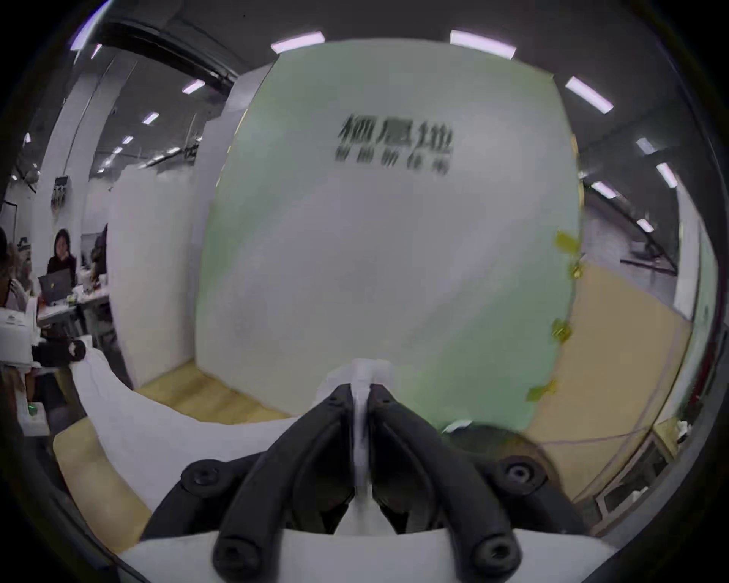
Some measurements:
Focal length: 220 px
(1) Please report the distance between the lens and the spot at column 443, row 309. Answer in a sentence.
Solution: It's about 19.0 in away.
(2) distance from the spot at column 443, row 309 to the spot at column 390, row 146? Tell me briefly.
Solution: 17.1 in or so.
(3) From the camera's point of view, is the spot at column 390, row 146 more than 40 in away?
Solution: no
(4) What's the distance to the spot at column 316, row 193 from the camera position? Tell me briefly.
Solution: About 20.3 in.
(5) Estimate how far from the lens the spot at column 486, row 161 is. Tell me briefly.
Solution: About 17.2 in from the camera.
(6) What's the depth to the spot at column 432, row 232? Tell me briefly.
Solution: 18.7 in.
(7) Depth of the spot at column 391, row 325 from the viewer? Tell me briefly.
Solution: Depth: 19.9 in.
